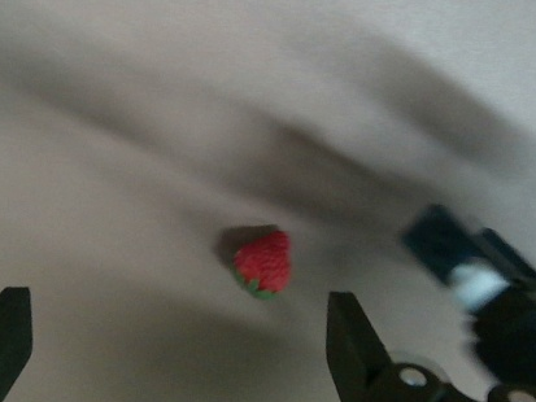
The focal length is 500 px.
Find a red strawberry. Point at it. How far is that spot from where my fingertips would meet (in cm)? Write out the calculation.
Where the fingertips would meet: pixel (180, 320), depth ~ 16.4 cm
Red strawberry: pixel (261, 261), depth ~ 27.1 cm
Ahead = object depth - fingertip depth = 27.1 - 16.4 = 10.7 cm
Right of the fingertips ~ 3.7 cm
Down from the fingertips ~ 0.9 cm
Total distance = sqrt(ahead**2 + right**2 + down**2) = sqrt(10.7**2 + 3.7**2 + 0.9**2) = 11.4 cm
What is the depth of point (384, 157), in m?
0.269
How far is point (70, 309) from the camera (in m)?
0.285
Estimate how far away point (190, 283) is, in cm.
28.6
